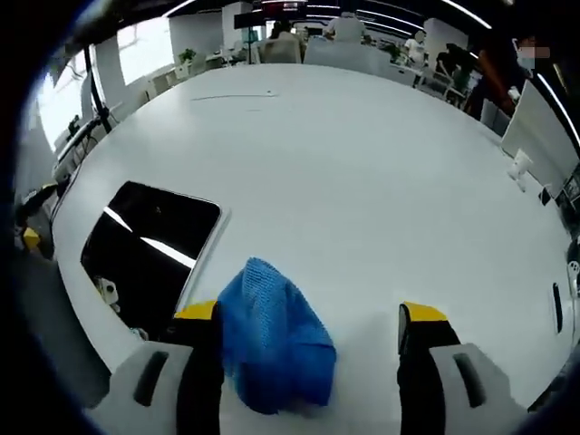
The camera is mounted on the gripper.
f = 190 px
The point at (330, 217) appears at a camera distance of 18.4 cm.
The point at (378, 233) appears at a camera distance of 17.5 cm.
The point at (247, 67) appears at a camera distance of 81.0 cm.
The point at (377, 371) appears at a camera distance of 10.1 cm.
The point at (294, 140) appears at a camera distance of 26.9 cm.
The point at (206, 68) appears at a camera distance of 243.4 cm.
